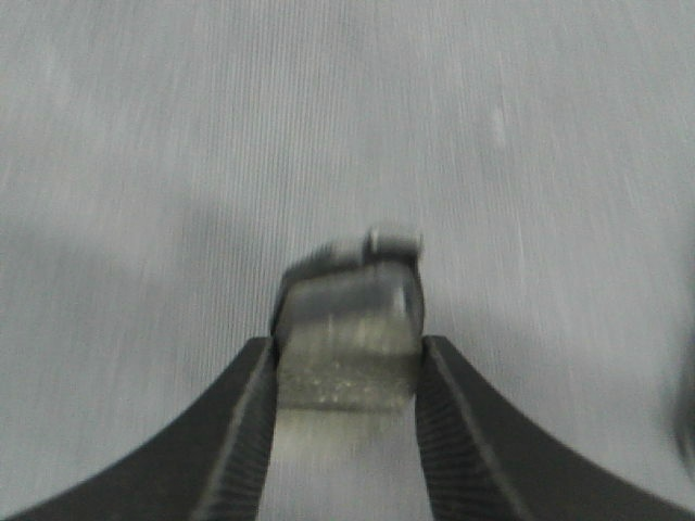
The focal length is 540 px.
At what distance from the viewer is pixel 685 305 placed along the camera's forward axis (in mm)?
177

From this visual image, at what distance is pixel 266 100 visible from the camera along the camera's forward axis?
0.173 meters

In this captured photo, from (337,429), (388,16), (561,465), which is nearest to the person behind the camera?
(561,465)

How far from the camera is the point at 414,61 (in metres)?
0.170

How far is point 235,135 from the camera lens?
175 millimetres

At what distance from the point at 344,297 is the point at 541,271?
0.301 feet

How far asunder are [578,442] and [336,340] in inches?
4.68

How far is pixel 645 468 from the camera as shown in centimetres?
18.5

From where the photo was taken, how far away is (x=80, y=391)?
19.0cm

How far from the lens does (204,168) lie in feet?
0.581

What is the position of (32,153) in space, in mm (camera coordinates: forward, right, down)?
(179, -104, -30)

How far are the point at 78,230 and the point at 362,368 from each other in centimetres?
11.8

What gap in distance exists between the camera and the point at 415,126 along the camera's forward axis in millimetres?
172

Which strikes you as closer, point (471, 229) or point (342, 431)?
point (342, 431)

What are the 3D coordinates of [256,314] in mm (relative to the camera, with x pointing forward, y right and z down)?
(183, -31, 24)

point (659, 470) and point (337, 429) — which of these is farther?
point (659, 470)

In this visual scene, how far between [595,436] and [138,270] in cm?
16.5

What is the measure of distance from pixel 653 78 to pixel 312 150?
109 mm

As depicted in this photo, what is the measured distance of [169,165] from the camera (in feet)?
0.582

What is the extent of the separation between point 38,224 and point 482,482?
0.549ft

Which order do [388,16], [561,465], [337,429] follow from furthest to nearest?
[388,16] → [337,429] → [561,465]

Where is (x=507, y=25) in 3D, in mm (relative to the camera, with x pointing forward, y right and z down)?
(168, 50, -68)

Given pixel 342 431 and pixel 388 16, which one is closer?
pixel 342 431
